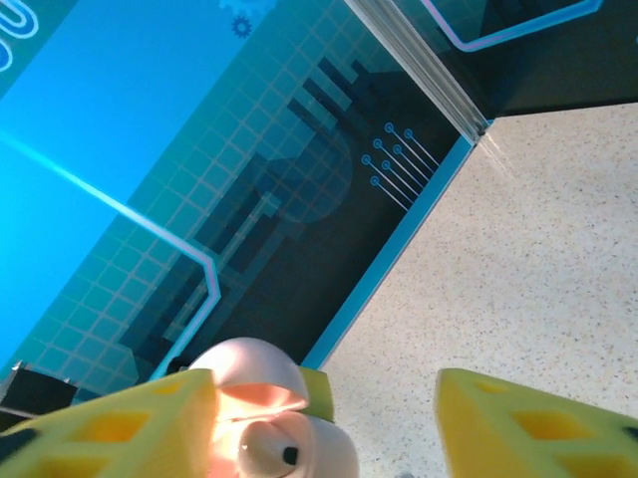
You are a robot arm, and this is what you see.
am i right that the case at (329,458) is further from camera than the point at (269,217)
No.
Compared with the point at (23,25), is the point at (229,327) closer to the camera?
No.
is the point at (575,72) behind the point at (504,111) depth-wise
No.
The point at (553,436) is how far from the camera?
71mm.
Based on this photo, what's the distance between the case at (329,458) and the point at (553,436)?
48mm.
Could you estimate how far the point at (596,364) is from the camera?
367mm.
